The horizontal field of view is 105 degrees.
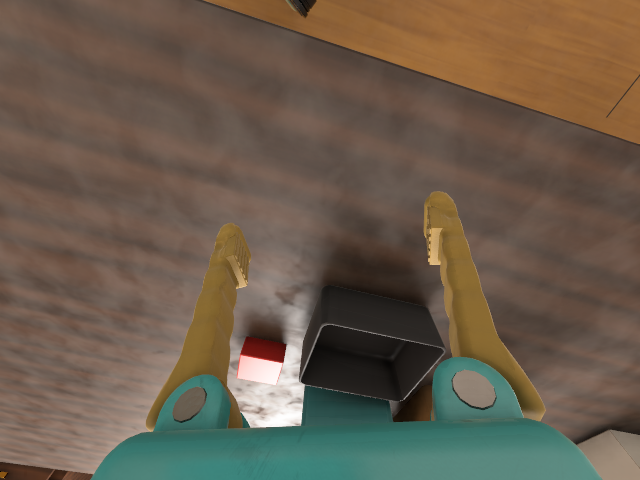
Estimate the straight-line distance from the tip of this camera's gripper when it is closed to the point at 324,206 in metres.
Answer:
0.07

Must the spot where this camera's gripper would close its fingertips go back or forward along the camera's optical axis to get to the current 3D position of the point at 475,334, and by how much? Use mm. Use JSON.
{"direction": "back", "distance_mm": 101}

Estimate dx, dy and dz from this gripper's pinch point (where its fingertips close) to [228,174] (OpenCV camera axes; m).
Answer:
(-0.094, -0.053, 0.057)

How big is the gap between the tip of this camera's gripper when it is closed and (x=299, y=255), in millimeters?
111

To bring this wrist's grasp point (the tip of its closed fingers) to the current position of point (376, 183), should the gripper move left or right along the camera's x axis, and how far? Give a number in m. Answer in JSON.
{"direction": "right", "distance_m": 0.045}

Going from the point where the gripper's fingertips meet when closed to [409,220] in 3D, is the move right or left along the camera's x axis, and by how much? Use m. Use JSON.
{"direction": "right", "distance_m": 0.083}

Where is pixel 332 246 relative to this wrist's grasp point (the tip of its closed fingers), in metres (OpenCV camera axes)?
(0.006, 0.016, 0.095)

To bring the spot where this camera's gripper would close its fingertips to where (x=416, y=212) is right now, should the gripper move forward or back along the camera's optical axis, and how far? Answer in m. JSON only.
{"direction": "forward", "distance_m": 0.070}

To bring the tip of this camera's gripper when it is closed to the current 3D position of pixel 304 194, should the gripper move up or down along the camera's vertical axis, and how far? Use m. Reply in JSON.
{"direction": "up", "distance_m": 0.036}

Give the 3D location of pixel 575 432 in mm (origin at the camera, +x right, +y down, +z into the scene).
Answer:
(482, 363, 467)

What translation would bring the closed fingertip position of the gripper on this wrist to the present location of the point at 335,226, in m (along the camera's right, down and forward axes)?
(0.008, -0.006, 0.082)

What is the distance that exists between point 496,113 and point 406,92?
0.248 feet

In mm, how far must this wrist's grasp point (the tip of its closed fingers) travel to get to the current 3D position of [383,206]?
91

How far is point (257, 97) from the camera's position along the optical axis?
0.655 feet

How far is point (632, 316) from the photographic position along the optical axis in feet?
1.01

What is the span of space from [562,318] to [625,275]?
7.8 cm

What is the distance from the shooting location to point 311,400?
0.34 m

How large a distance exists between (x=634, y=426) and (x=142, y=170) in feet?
2.84

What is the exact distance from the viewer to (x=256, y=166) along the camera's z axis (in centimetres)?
22.9

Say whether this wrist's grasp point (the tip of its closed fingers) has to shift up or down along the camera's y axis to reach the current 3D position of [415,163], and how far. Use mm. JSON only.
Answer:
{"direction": "up", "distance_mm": 60}
